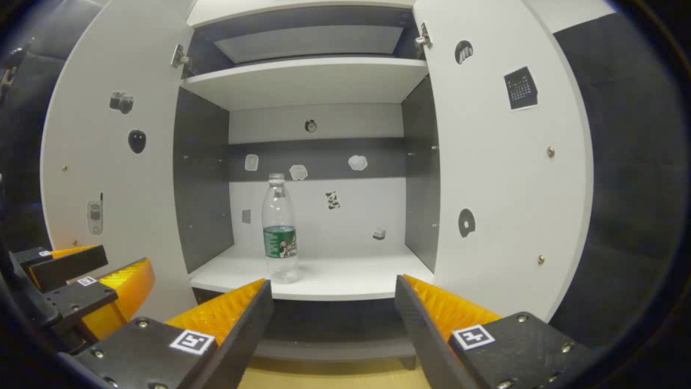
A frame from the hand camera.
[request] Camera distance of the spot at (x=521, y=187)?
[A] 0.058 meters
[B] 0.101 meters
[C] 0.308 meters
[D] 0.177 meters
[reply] D
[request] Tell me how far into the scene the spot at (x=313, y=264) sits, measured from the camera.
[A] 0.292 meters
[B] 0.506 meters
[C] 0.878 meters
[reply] B
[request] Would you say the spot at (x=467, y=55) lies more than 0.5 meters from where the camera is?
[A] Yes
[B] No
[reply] B
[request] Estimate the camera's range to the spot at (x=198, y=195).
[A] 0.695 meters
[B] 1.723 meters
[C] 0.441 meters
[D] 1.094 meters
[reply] C
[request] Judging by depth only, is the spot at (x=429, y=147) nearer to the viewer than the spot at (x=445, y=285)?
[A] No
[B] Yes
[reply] A
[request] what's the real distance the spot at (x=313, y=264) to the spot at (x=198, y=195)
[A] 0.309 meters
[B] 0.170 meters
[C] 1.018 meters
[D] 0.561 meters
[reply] A
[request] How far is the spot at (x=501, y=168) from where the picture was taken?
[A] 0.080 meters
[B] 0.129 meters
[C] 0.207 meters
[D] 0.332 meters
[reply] C
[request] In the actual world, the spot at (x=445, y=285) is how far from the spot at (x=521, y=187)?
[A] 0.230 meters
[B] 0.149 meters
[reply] A
